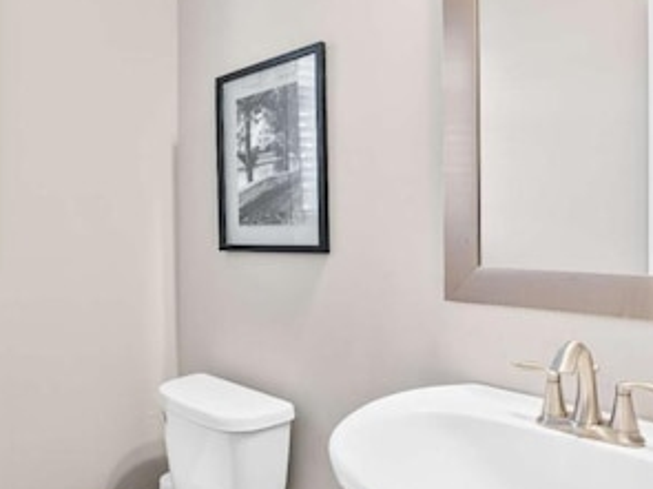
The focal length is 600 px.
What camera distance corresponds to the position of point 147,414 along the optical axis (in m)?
1.88

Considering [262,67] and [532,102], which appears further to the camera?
[262,67]

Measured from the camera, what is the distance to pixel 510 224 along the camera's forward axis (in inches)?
47.1

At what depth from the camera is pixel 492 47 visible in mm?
1205

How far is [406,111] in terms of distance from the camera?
52.4 inches

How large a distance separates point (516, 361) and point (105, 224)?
1.23m

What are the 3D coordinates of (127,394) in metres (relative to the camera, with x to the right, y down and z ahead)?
(-0.65, 0.48, 1.83)

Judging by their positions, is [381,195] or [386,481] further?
[381,195]

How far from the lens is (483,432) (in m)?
1.05

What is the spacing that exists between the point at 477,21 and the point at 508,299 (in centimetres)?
54

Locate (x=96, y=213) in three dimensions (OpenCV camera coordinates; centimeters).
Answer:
(-72, -10, 176)

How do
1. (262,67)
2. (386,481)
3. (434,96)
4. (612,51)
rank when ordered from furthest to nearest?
1. (262,67)
2. (434,96)
3. (612,51)
4. (386,481)

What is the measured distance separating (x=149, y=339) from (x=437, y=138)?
1148mm

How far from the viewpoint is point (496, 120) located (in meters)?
1.21

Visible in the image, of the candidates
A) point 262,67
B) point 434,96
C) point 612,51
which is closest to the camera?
point 612,51

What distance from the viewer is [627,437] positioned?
3.13 feet

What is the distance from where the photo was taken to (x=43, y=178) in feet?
5.37

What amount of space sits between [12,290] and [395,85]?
117 centimetres

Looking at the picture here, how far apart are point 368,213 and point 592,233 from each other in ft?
1.55

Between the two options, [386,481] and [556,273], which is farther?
[556,273]

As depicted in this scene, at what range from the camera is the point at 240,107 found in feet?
5.58

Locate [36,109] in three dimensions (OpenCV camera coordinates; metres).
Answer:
(-0.84, -0.39, 1.62)

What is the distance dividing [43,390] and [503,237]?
51.9 inches
